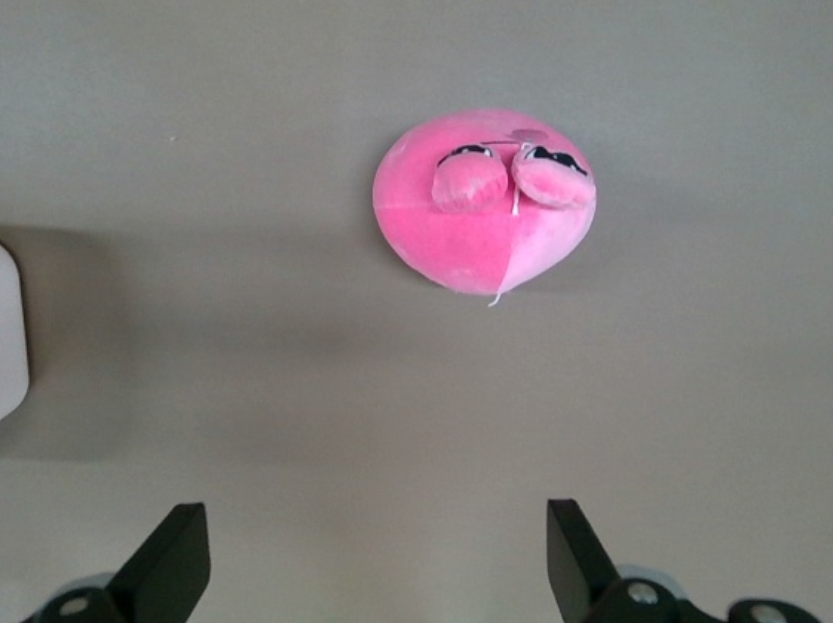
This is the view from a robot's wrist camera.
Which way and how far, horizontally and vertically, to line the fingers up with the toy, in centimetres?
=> 6 right, 9 up
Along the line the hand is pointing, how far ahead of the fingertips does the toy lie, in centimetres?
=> 26
